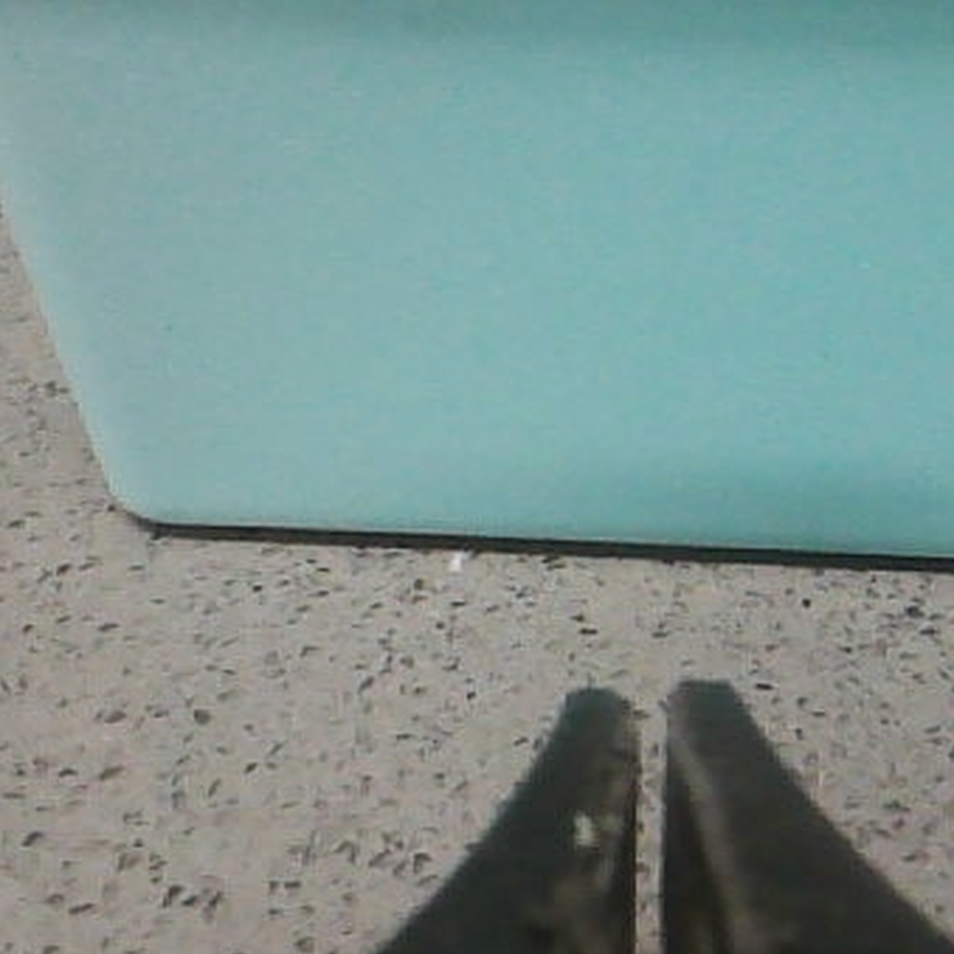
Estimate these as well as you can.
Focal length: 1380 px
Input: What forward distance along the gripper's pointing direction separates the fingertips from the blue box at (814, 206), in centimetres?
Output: It's 7.3 cm.
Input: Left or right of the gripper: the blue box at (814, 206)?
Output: Confirmed: right.
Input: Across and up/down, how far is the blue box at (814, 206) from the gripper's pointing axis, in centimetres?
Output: The gripper should go 2.2 cm right and 4.1 cm up.
